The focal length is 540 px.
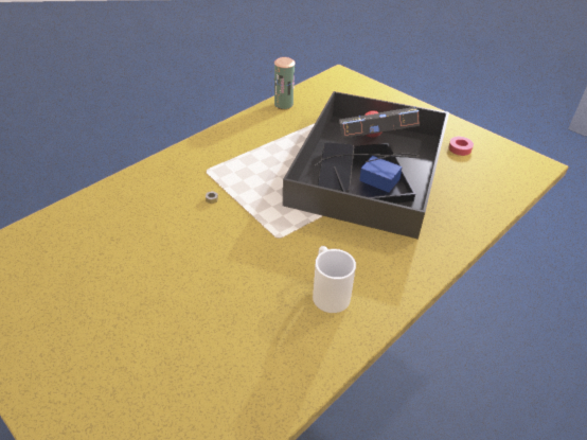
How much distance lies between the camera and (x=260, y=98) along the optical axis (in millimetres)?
2843

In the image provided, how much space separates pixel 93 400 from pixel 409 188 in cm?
77.6

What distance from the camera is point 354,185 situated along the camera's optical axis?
1242 millimetres

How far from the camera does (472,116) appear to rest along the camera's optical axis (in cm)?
276.2

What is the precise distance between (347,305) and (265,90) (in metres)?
2.113

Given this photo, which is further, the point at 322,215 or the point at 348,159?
the point at 348,159

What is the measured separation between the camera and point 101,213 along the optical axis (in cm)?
115.9

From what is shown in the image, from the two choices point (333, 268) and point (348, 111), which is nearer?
point (333, 268)

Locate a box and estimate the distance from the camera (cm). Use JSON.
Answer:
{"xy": [379, 122], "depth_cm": 129.9}

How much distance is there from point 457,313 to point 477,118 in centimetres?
129.2

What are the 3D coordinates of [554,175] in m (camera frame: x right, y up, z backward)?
(0.624, 0.107, -1.303)

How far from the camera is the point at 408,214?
1.092 metres

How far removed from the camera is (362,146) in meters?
1.326

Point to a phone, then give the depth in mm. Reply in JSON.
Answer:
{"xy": [340, 165], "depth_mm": 1261}

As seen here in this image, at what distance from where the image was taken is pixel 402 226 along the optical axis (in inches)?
43.97

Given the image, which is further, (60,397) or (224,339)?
(224,339)

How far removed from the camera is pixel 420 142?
138.1 cm

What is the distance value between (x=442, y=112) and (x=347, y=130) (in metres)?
0.252

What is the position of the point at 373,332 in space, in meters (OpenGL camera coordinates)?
(0.141, -0.198, -0.953)
